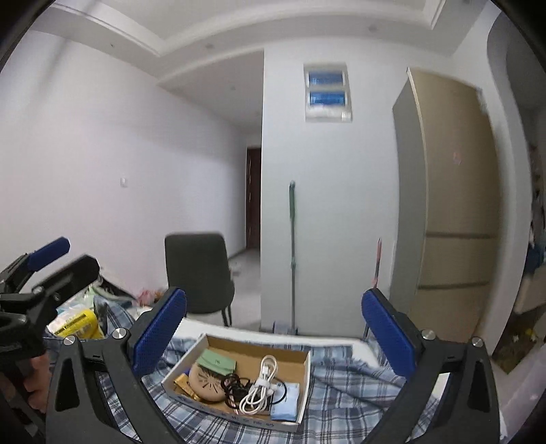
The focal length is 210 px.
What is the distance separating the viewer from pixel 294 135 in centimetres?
134.5

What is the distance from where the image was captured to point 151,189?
191.5cm

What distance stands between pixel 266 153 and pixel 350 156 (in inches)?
22.83

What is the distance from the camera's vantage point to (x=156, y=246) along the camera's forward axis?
2.033m

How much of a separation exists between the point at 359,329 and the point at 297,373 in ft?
4.171

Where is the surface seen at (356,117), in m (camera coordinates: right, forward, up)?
(0.575, 1.202, 0.751)

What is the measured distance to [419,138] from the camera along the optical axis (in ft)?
2.388

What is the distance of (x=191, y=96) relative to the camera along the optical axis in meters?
2.180

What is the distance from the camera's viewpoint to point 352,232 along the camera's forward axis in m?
1.314

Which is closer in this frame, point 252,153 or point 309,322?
point 309,322

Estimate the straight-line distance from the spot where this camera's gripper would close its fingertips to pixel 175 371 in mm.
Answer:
337

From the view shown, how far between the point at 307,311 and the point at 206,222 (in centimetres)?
210.5

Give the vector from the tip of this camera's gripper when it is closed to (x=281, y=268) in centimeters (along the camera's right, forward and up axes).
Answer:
(6.2, 135.0, -25.1)

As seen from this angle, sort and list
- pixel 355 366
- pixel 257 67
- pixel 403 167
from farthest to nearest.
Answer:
1. pixel 257 67
2. pixel 403 167
3. pixel 355 366

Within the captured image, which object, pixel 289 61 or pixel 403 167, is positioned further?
pixel 289 61

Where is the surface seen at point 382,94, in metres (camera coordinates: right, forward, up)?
(0.782, 1.115, 0.947)

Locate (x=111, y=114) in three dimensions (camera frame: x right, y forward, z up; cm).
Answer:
(-141.8, 122.8, 100.0)

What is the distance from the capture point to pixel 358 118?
1.199 m

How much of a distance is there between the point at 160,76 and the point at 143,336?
257.0cm

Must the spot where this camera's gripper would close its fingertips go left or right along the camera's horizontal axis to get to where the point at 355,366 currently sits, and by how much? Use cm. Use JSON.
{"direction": "right", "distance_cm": 16.4}

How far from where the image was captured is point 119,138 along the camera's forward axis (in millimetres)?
1399

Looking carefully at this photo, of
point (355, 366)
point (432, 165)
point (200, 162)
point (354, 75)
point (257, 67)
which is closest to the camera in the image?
point (355, 366)

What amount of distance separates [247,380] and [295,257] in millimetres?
1129

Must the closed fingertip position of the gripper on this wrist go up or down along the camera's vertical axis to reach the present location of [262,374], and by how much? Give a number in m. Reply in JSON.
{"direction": "down", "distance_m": 0.207}

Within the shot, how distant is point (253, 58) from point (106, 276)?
2.001 meters

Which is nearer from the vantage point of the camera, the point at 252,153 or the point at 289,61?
the point at 289,61

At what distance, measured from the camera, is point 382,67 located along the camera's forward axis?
106.6 centimetres
